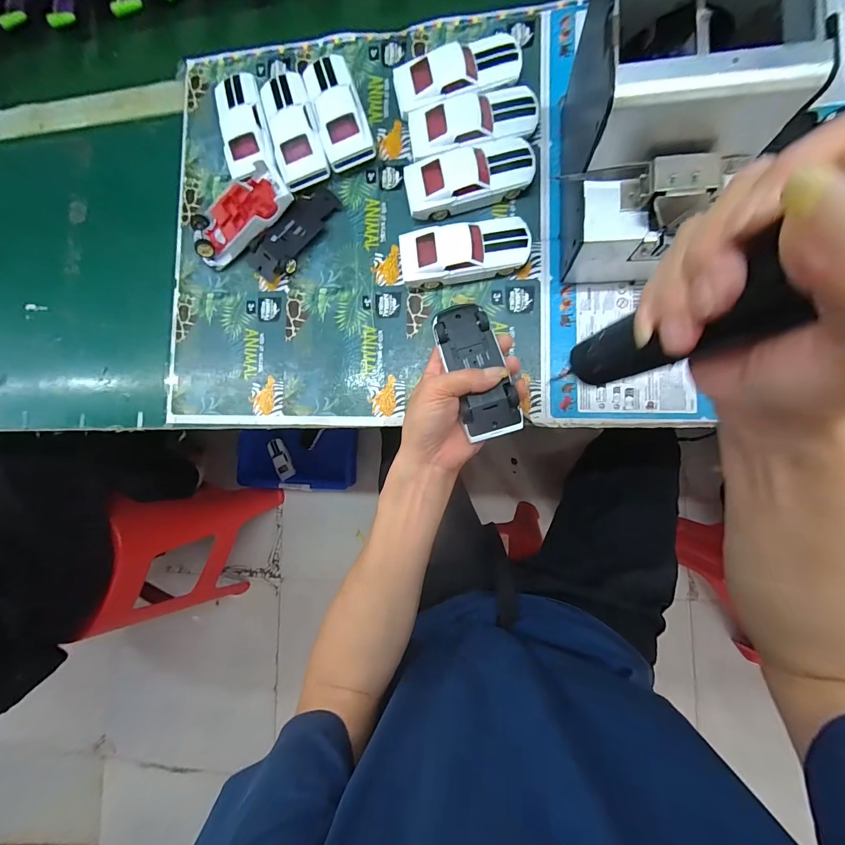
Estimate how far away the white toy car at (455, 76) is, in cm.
37.3
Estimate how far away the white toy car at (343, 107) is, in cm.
39.2
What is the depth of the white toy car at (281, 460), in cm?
112.7
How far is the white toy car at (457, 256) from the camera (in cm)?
36.5
